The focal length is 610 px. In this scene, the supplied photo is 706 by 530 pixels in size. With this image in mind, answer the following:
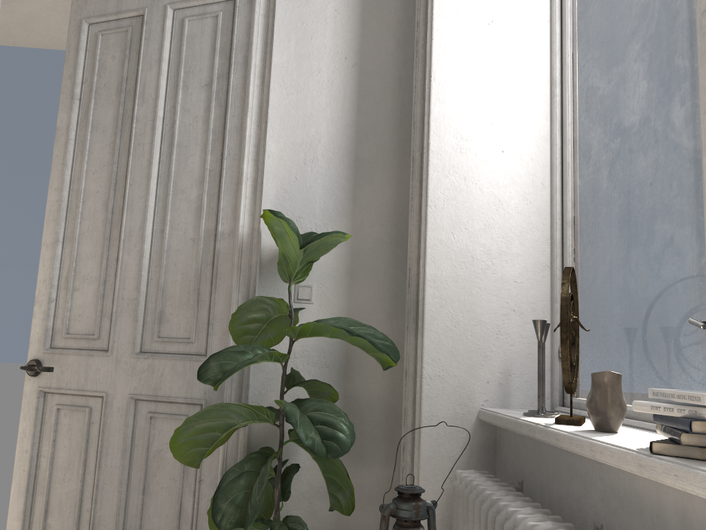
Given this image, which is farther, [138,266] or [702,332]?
[138,266]

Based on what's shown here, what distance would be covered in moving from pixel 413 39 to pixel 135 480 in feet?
7.28

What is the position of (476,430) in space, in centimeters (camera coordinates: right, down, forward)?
(43, 55, 211)

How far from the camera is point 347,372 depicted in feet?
8.08

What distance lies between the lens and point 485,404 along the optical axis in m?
2.12

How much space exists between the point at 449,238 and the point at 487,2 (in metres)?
0.94

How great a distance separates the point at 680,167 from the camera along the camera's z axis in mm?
1538

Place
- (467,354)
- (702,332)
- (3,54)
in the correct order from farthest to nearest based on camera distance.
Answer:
(3,54), (467,354), (702,332)

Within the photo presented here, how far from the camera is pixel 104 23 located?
117 inches

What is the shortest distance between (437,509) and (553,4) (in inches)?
75.0

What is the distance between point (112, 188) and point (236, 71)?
78 cm

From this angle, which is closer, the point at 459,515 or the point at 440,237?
the point at 459,515

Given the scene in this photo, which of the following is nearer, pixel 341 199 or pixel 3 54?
pixel 341 199

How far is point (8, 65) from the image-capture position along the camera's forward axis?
36.3 meters

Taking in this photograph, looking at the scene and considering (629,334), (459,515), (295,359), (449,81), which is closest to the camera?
(629,334)

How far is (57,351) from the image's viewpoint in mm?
2726

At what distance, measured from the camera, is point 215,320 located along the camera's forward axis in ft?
8.18

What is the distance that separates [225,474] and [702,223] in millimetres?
1506

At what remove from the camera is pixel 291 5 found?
8.78 feet

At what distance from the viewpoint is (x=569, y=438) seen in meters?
1.38

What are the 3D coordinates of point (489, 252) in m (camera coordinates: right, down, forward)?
(0.49, -0.06, 2.20)

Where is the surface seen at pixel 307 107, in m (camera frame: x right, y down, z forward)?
(-0.20, -0.70, 2.61)

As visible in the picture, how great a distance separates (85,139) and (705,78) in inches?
101
